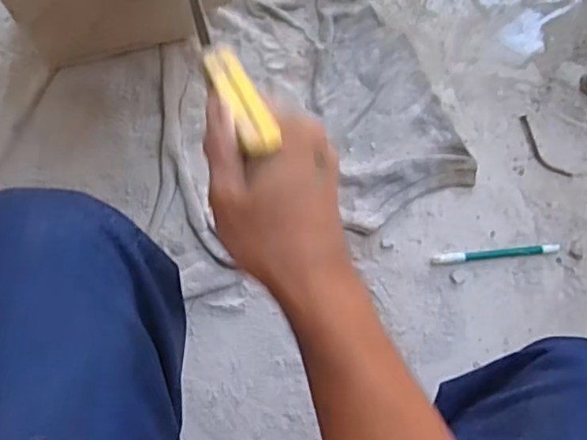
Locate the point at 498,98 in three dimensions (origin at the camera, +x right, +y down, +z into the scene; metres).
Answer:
(0.231, -0.137, 0.716)

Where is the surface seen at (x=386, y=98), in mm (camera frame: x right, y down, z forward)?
(102, -134, 691)

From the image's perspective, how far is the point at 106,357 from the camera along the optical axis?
382mm

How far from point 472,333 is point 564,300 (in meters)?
0.114

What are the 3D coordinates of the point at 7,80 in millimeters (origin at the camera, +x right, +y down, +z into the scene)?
(-291, -142, 621)

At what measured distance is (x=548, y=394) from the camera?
17.67 inches

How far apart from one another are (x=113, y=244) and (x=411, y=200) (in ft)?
1.252

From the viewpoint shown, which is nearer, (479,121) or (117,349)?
(117,349)

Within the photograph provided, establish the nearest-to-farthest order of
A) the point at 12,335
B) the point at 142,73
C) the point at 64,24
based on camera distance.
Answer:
1. the point at 12,335
2. the point at 64,24
3. the point at 142,73

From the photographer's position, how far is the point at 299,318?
0.340 meters

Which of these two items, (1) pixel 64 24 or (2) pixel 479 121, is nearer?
(1) pixel 64 24

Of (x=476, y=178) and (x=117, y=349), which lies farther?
(x=476, y=178)

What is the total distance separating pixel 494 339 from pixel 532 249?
110 millimetres

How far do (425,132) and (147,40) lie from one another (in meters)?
0.314

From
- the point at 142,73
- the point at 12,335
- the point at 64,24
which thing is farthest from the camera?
the point at 142,73

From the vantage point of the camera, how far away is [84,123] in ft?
2.102

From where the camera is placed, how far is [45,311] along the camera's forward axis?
36.3 cm

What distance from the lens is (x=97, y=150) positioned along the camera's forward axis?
0.643 meters

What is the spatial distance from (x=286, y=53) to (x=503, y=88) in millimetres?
252

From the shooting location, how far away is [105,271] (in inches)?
15.45

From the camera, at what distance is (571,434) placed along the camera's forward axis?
0.428 m

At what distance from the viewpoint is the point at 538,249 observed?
2.335 feet

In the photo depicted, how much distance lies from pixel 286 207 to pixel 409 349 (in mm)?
393
